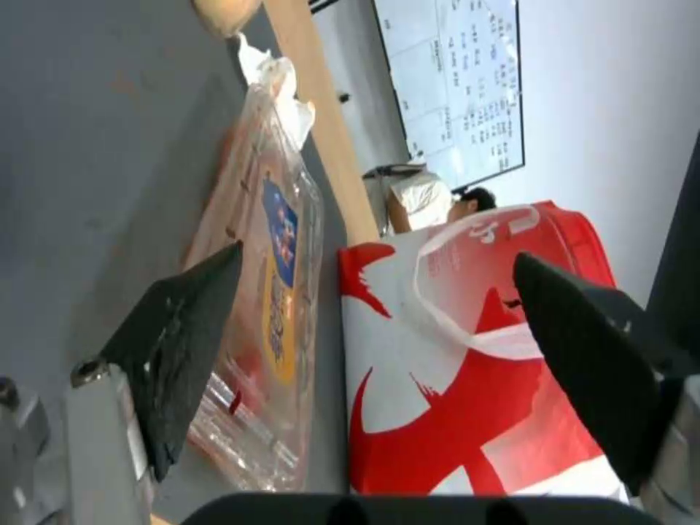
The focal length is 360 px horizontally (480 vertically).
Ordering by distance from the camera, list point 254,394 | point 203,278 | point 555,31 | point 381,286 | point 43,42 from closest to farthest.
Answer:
1. point 203,278
2. point 43,42
3. point 254,394
4. point 381,286
5. point 555,31

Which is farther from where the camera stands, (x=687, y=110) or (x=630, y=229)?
(x=630, y=229)

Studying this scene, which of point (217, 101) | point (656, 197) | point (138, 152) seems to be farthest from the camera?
point (656, 197)

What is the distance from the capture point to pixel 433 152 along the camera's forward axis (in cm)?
325.9

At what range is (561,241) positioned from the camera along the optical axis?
31.8 cm

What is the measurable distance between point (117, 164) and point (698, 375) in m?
0.21

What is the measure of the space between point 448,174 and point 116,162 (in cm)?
344.1

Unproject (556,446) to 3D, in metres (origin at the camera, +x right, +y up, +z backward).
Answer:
(0.181, -0.119, -0.305)

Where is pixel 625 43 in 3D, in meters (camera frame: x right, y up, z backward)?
(1.925, 1.153, -2.435)

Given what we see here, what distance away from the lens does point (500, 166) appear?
323.2cm

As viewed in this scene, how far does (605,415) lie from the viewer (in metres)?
0.08

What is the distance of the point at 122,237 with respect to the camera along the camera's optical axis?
0.533 ft

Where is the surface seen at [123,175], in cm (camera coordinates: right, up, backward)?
(-10.9, 3.2, -16.9)

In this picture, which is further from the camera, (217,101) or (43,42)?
(217,101)

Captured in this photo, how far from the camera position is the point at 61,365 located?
0.419 feet

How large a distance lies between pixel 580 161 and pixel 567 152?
0.430ft

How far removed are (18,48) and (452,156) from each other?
3.39 m

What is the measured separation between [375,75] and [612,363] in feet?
10.30

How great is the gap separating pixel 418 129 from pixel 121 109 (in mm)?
3140

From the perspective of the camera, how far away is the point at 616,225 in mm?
3245

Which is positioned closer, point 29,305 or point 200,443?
point 29,305

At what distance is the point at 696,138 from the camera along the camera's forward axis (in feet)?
8.90

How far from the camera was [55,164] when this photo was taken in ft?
0.46
